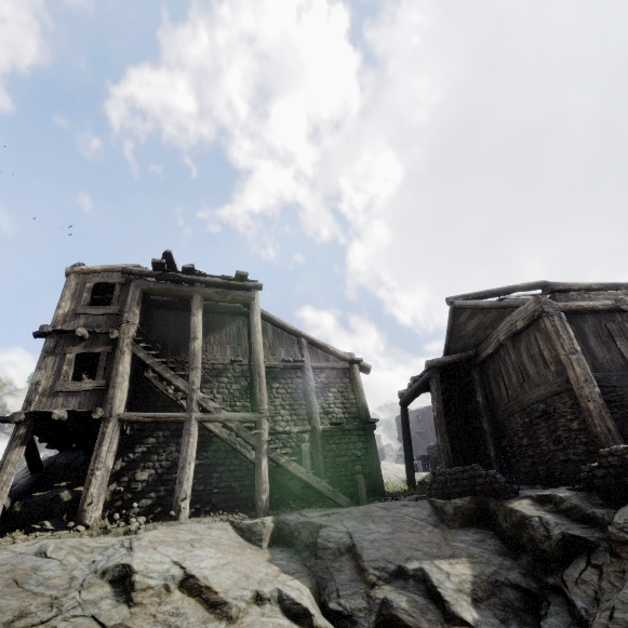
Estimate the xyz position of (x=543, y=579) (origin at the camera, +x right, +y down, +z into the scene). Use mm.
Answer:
(4497, 5245, 6614)

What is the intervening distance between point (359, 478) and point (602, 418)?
7.26 metres

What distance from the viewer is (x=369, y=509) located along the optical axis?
944 centimetres

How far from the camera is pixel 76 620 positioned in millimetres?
5009

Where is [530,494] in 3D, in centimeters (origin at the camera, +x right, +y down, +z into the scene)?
(504, 424, 793)

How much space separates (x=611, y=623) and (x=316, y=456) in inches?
400

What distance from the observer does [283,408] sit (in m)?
14.5

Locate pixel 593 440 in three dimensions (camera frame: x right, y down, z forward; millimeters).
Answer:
(7488, 3414, 9161)

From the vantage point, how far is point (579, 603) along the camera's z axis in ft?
17.9

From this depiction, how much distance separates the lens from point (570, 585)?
5.83 meters

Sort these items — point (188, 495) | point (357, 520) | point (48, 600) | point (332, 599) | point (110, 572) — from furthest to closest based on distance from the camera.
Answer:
point (188, 495) > point (357, 520) > point (332, 599) > point (110, 572) > point (48, 600)

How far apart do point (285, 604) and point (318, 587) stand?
52.6 inches

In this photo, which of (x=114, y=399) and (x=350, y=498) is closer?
(x=114, y=399)

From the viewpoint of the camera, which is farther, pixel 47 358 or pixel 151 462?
pixel 151 462

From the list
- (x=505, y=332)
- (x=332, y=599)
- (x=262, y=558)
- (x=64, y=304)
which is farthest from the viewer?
(x=505, y=332)

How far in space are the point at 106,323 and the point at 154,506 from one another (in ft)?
21.3

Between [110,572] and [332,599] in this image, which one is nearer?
[110,572]

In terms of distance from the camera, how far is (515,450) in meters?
12.4

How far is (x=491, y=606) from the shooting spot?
251 inches

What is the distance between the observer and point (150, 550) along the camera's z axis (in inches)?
255

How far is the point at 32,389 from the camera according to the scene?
10.3 metres

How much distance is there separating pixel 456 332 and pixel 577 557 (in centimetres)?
1145

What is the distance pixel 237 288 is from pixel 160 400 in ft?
17.4
